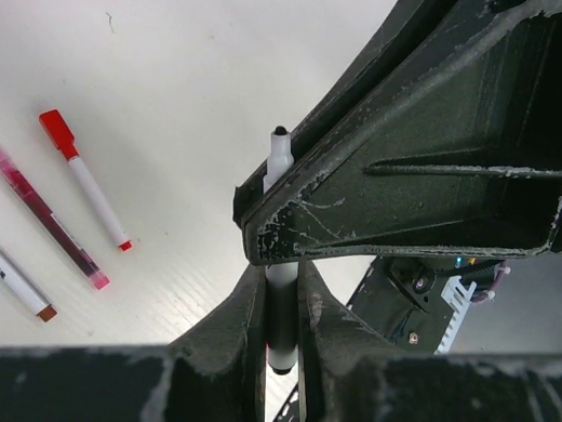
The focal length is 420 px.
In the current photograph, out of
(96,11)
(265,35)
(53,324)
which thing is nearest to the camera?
(53,324)

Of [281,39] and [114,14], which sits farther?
[281,39]

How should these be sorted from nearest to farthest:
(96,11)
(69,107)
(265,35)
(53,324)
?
(53,324)
(69,107)
(96,11)
(265,35)

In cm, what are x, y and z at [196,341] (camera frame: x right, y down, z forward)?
(-1.6, 2.5, 8.0)

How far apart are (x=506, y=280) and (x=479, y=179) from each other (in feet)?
1.516

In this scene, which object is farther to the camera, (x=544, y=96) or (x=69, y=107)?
(x=69, y=107)

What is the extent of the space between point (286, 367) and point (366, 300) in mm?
285

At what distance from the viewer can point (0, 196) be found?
0.269m

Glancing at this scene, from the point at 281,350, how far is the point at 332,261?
27.0 centimetres

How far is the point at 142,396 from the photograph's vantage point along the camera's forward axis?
33 mm

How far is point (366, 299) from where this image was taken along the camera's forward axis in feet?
1.294

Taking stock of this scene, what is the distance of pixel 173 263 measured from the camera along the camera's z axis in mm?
315

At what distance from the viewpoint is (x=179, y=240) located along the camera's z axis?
32.1cm

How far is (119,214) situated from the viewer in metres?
0.303

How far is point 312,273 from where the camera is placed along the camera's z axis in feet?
0.415

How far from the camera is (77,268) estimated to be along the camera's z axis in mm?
282

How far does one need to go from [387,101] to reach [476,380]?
72 millimetres

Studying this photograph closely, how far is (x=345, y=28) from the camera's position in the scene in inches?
17.91

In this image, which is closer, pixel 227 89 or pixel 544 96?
pixel 544 96

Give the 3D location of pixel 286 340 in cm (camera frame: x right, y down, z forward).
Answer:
(0.2, 3.7, 11.9)

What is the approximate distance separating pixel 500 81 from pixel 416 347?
359mm

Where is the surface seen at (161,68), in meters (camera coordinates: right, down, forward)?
(-0.096, -0.115, 0.341)

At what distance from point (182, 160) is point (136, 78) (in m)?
0.072
